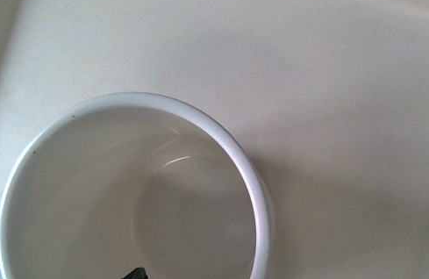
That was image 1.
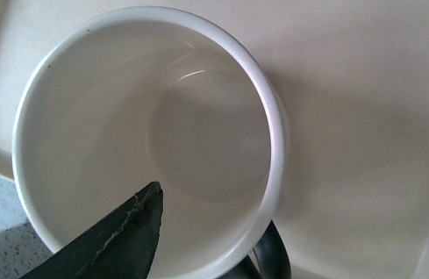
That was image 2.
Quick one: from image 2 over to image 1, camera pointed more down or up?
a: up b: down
a
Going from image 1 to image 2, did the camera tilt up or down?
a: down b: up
a
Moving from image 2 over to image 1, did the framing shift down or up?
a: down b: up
b
